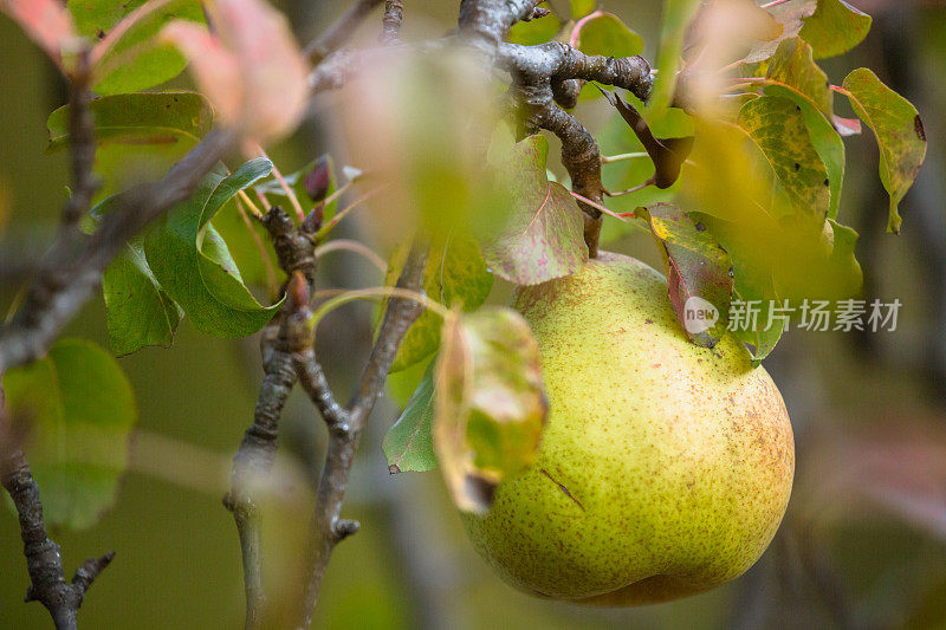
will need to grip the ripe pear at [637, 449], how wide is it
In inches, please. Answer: 3.8 inches
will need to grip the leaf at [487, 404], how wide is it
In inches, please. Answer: 0.9 inches
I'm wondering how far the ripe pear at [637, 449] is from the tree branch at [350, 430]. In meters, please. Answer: 0.097 meters
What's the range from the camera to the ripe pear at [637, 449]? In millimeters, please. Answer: 366 millimeters
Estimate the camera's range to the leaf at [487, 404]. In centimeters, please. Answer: 26.6 centimeters
